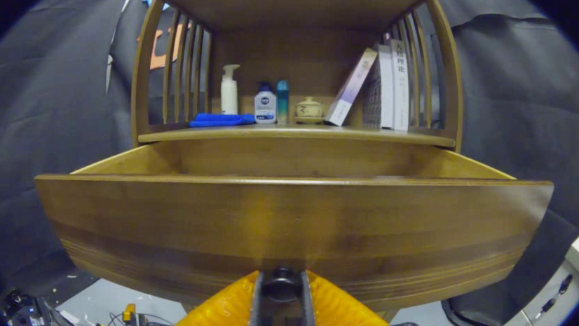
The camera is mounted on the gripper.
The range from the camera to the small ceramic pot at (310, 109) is 0.57 m.
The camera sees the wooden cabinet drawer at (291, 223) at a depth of 0.14 m.
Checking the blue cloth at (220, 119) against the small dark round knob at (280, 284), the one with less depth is the small dark round knob.
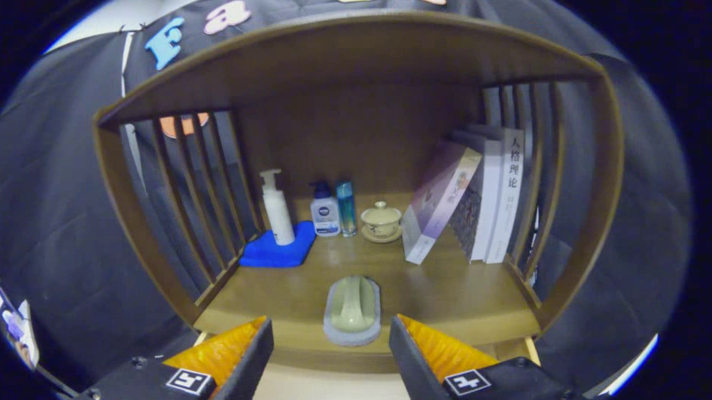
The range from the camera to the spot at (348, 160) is 0.50 m.
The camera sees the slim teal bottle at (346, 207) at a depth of 0.51 m.
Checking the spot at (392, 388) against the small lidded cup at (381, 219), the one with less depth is the spot at (392, 388).
